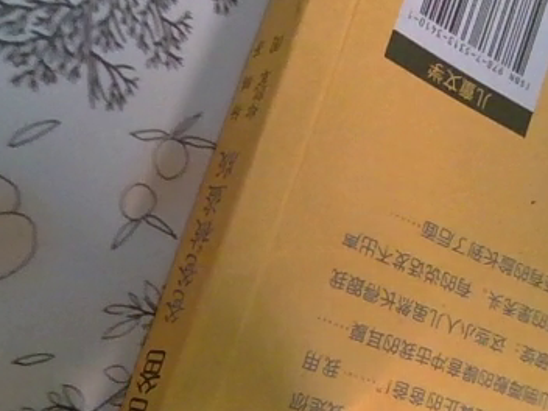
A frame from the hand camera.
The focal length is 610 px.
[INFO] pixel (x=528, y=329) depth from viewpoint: 0.118 m.
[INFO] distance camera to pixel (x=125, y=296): 0.095 m.
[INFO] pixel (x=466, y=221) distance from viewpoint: 0.112 m.
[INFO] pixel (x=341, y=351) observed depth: 0.102 m.
